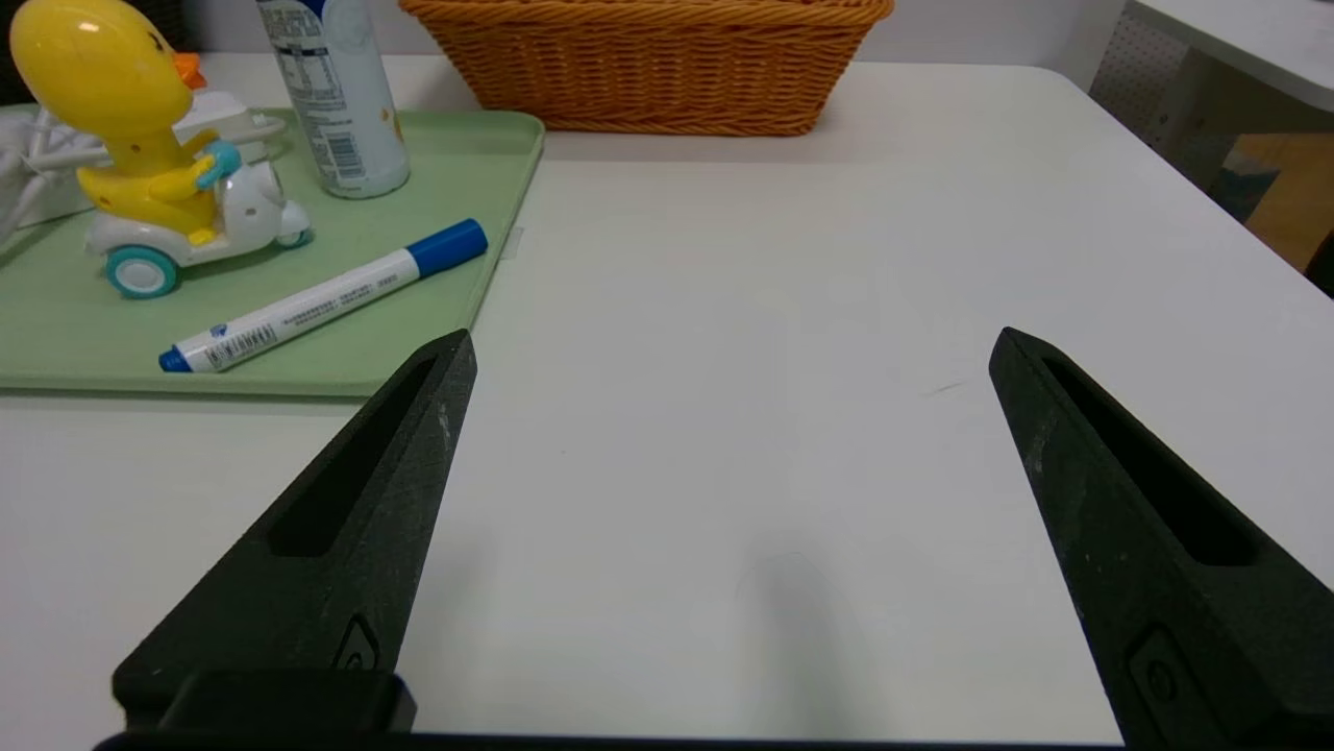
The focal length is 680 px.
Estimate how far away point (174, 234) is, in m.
0.303
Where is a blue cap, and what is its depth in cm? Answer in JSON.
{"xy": [455, 243], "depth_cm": 32.4}
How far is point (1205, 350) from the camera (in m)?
0.289
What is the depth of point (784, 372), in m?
0.279
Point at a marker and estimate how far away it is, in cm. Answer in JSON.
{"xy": [303, 311], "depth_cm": 28.4}
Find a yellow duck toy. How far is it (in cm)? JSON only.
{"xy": [104, 74], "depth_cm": 25.7}
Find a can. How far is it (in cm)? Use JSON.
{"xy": [321, 34], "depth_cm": 32.1}
